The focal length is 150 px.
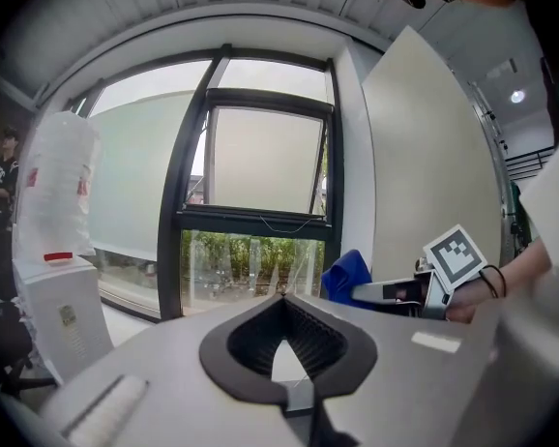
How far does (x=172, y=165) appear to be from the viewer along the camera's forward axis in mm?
664

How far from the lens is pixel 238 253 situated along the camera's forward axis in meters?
0.879

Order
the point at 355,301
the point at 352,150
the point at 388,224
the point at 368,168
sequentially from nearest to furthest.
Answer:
the point at 355,301
the point at 388,224
the point at 368,168
the point at 352,150

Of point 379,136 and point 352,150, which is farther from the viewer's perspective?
point 352,150

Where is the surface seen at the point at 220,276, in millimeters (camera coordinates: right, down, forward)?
(-375, 336, 870)

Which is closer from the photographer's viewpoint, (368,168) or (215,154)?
(368,168)

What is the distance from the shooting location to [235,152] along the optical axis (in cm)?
93.2

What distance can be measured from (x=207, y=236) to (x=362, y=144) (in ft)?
3.282

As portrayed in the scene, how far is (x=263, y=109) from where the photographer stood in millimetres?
863

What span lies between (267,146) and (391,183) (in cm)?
80.5

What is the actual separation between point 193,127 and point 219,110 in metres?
0.296

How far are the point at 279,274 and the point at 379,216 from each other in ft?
2.196

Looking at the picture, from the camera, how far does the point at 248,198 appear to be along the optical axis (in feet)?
3.195

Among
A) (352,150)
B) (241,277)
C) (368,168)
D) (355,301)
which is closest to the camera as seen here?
(355,301)

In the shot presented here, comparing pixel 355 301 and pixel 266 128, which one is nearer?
pixel 355 301

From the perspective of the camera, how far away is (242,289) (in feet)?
2.913

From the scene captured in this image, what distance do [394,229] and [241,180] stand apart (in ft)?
2.956

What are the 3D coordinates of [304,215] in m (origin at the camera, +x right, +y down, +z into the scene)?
(0.133, -0.045, 0.777)

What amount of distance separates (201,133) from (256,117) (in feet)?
1.315

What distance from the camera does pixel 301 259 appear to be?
2.986 feet

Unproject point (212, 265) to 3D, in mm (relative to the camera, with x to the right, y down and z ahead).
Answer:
(-426, 265, 863)

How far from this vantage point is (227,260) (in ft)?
2.867

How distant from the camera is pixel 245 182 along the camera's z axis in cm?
96.1
